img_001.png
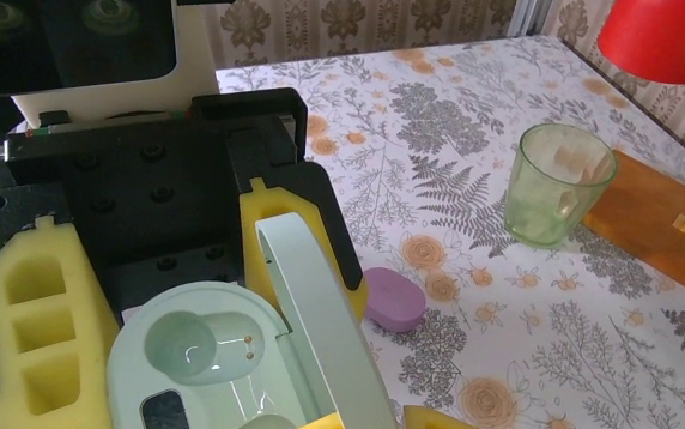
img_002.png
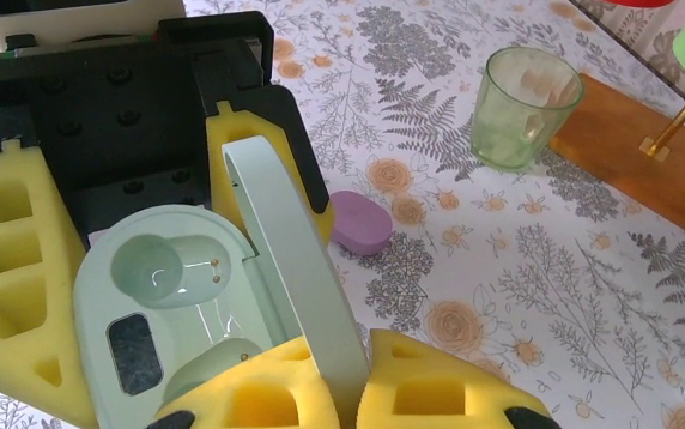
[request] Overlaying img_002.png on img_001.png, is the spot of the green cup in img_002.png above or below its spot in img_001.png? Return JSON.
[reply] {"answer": "above"}
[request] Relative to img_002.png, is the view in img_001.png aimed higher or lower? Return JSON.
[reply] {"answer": "higher"}
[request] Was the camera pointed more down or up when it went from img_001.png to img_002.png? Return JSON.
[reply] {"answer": "down"}
